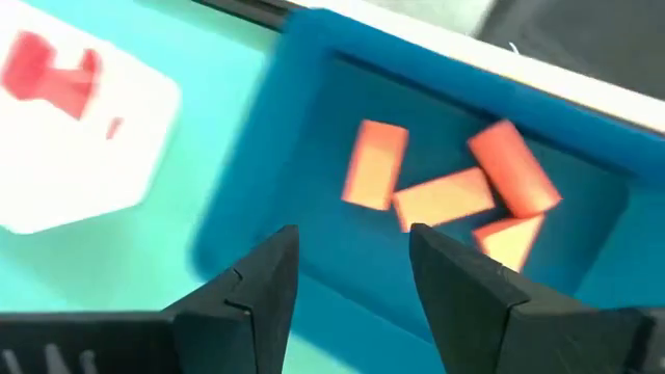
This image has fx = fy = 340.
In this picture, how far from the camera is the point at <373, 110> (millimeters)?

The camera is 264 mm from the point at <373, 110>.

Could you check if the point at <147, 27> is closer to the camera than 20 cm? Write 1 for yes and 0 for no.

0

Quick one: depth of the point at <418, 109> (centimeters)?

The point at <418, 109> sits about 25.7 cm away.

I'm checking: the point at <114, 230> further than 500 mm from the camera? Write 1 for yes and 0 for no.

0

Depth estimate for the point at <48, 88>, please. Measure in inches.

Approximately 12.3 in.

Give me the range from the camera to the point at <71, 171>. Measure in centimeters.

Around 31.3 cm.

